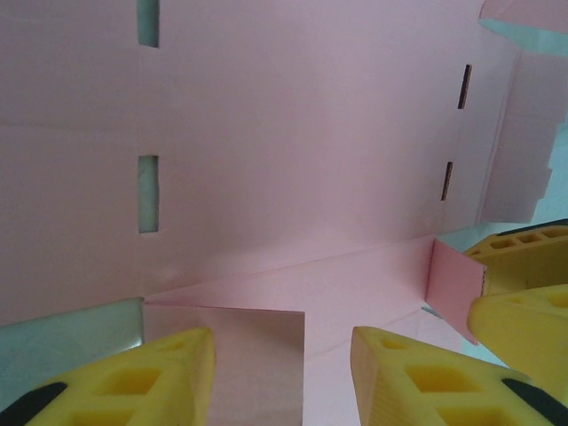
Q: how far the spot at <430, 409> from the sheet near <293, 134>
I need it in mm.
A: Around 84 millimetres, point to point.
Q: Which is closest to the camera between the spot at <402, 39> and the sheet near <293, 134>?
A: That's the sheet near <293, 134>.
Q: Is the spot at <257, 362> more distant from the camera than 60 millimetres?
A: yes
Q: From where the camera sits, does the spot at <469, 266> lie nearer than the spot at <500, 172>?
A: yes
